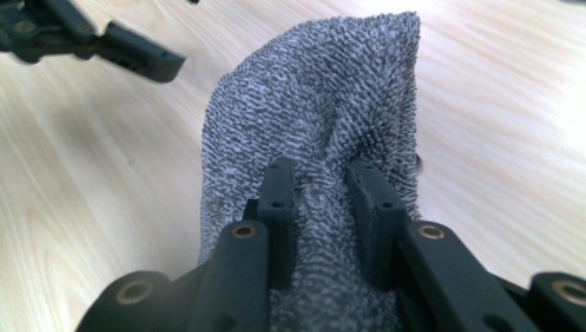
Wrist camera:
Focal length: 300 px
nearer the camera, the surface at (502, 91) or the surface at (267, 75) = surface at (267, 75)
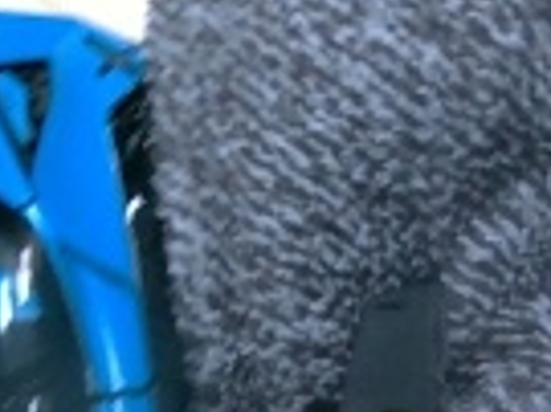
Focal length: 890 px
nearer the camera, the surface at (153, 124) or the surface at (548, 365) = surface at (548, 365)
